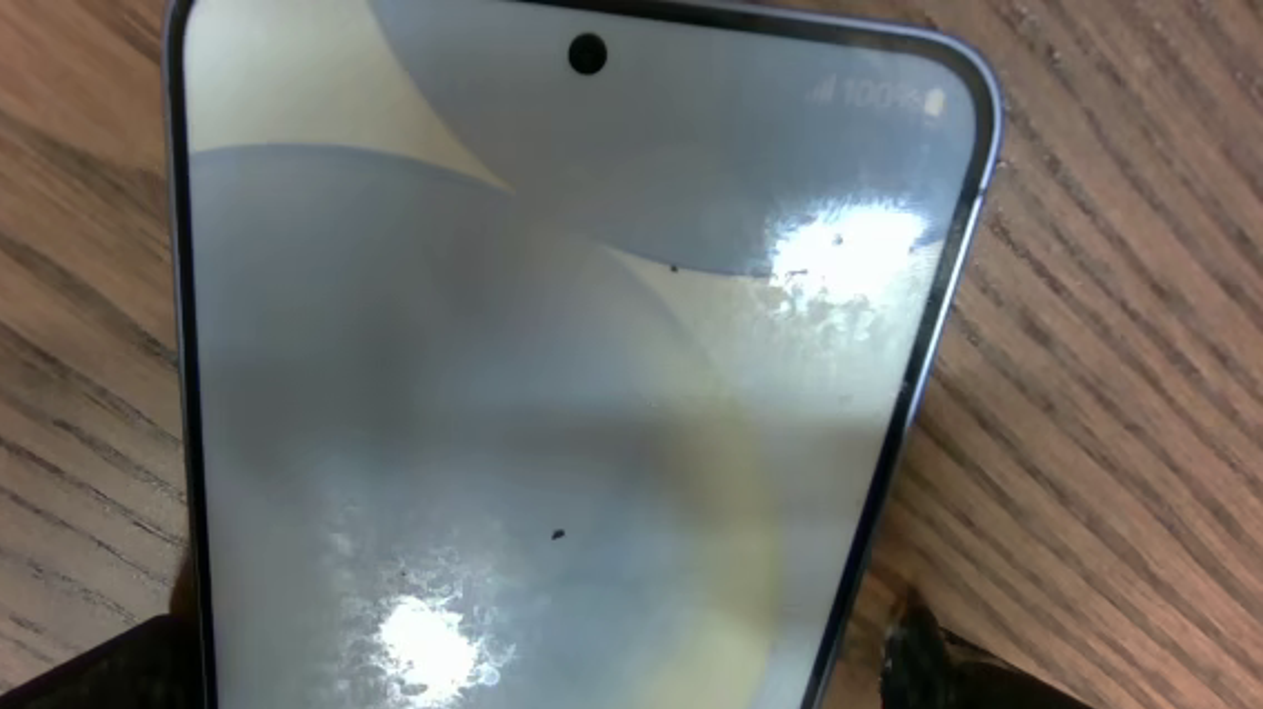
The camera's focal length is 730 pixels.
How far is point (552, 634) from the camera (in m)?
0.087
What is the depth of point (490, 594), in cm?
8.5
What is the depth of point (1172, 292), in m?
0.081
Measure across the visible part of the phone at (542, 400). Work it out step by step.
True size ≈ 8.0 cm
Opposite edges: (185, 400), (917, 400)
Size in pixels = 917 − 185 = 732 px
